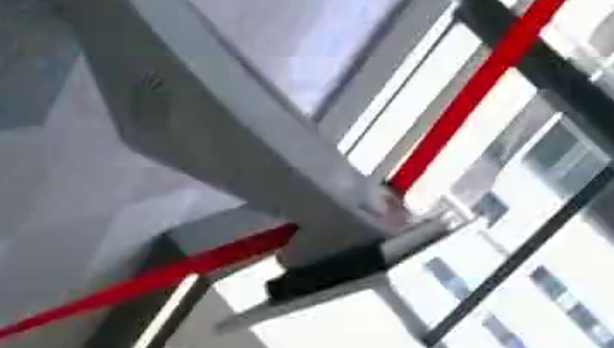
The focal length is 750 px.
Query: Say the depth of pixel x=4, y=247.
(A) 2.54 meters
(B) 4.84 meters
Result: A
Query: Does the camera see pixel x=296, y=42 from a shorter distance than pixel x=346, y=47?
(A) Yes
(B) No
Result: A
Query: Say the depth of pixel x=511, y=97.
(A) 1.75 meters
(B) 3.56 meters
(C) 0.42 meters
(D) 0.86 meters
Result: B
